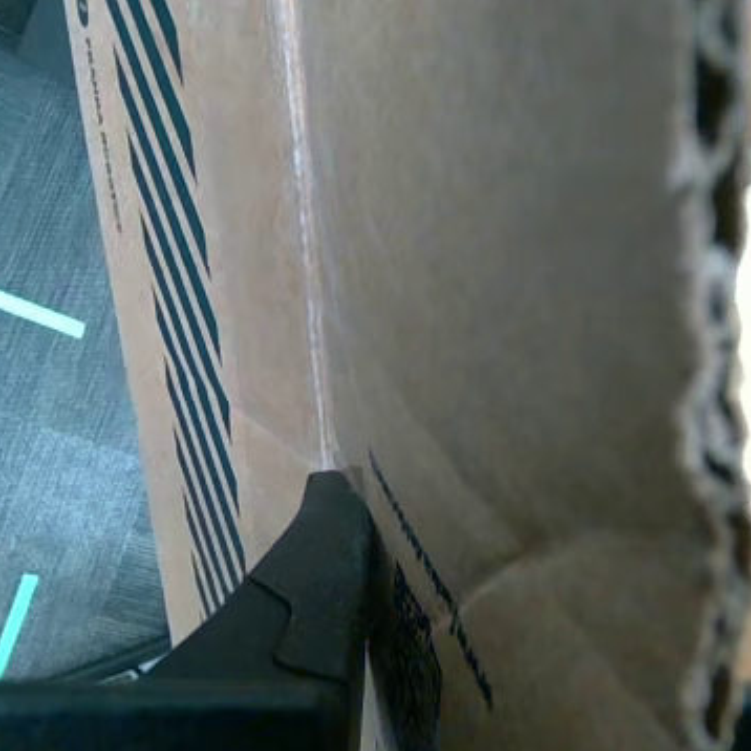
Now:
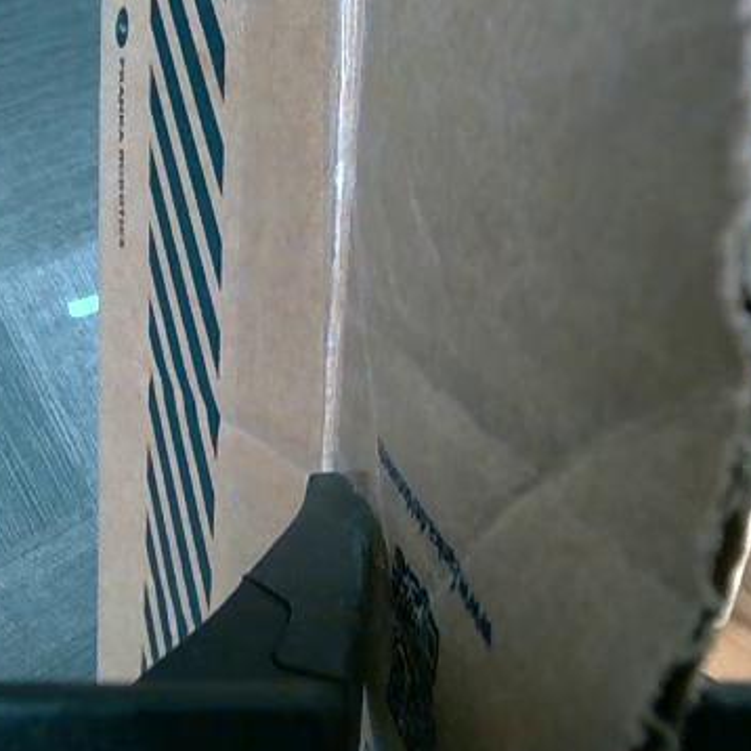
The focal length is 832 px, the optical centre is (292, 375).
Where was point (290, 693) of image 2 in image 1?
on the gripper
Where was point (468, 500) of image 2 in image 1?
moved
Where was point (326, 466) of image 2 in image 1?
moved
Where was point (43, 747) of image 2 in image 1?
on the gripper
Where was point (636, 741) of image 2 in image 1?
on the gripper
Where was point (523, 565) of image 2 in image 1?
on the gripper
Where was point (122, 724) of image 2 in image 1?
on the gripper
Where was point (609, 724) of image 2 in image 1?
on the gripper
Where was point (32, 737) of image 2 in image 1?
on the gripper
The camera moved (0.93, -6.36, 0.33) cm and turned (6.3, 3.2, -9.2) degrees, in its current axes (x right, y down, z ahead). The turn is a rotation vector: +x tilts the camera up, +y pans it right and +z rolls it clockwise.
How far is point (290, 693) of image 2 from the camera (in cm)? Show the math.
Same point in image 1: it moves with the camera, so can't triangulate
Estimated depth ≈ 3.4 cm
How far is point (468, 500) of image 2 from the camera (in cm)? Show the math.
Same point in image 1: it moved, so can't triangulate
Estimated depth ≈ 7.0 cm
